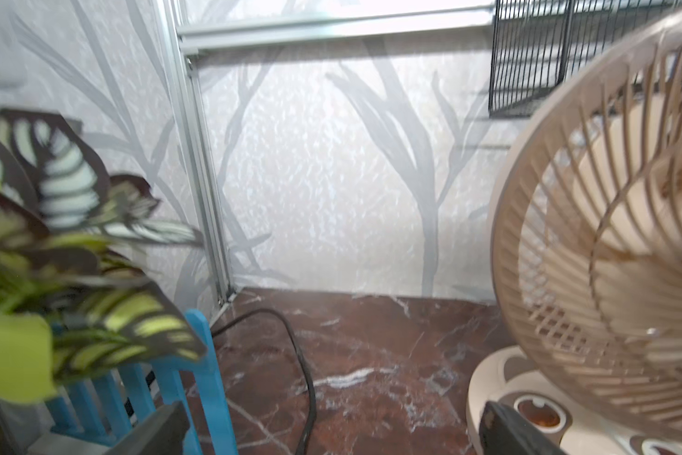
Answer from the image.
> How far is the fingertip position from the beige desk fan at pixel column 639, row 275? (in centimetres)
Close to 20.0 centimetres.
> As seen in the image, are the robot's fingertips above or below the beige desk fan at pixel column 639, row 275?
In the image, the robot's fingertips are below the beige desk fan at pixel column 639, row 275.
